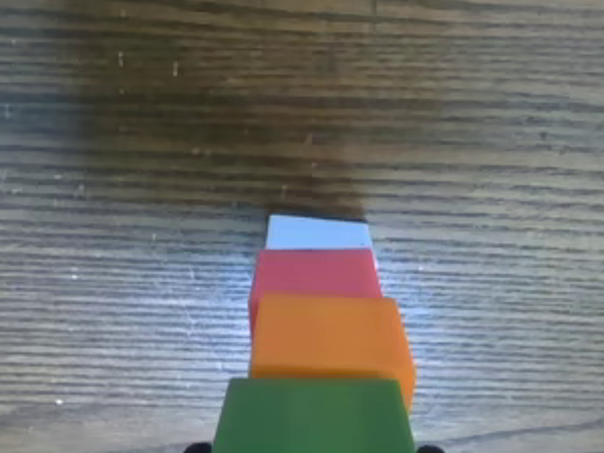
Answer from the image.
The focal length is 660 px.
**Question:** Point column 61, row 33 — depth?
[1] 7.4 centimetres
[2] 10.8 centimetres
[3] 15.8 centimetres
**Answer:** 3

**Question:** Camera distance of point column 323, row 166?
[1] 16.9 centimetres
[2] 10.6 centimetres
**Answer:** 1

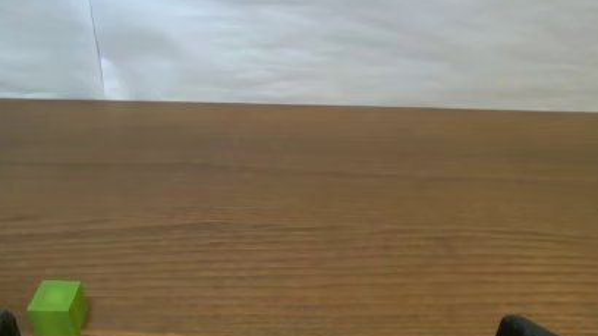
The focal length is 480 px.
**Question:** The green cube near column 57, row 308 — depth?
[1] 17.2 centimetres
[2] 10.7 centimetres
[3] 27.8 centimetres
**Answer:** 3

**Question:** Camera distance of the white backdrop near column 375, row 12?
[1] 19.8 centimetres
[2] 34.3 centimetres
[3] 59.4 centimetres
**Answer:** 3

